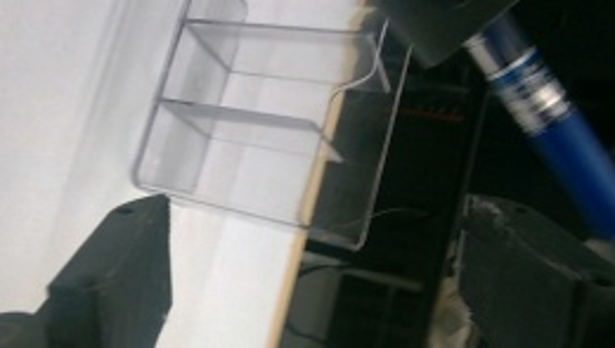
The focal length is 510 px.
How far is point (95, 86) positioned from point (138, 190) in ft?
0.19

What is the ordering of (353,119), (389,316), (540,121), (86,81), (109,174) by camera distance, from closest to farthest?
(540,121)
(86,81)
(109,174)
(353,119)
(389,316)

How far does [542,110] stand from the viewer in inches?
5.61

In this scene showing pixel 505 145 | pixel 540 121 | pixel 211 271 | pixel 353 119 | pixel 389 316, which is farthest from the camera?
pixel 505 145

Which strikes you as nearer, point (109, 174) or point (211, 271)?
point (109, 174)

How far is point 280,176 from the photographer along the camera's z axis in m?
0.21

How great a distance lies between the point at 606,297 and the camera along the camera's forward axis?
2.73 inches

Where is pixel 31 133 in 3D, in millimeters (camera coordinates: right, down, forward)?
(-99, -15, 178)

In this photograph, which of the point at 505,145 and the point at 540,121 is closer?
the point at 540,121

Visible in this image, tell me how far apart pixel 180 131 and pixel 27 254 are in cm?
8.9

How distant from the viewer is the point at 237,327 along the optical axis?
0.38m

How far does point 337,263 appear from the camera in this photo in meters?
1.67

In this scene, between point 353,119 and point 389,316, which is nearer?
point 353,119

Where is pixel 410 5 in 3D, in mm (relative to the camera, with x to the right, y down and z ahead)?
(24, -40, 127)

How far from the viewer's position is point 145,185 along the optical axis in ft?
0.79

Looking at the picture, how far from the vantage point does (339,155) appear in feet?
0.88

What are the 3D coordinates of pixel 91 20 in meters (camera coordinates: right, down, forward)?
(-0.084, -0.060, 0.197)

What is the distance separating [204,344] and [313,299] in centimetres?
136.3

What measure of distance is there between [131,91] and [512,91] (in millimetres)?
157

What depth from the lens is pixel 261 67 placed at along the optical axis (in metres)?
0.23

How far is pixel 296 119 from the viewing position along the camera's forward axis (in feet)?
0.71

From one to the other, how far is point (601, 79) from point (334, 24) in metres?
1.75

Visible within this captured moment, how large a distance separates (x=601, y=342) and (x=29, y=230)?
0.598 feet
